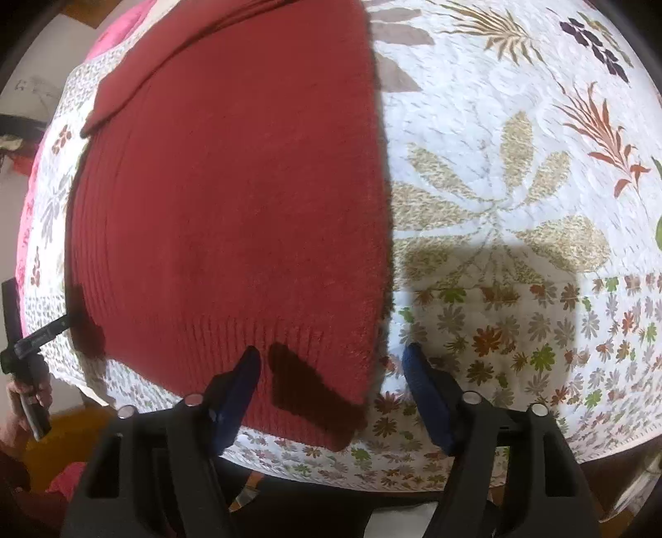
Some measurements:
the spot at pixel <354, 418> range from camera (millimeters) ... 116
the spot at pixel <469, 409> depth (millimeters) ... 62
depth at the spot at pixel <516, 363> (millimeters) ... 89
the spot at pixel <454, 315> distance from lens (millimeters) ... 98
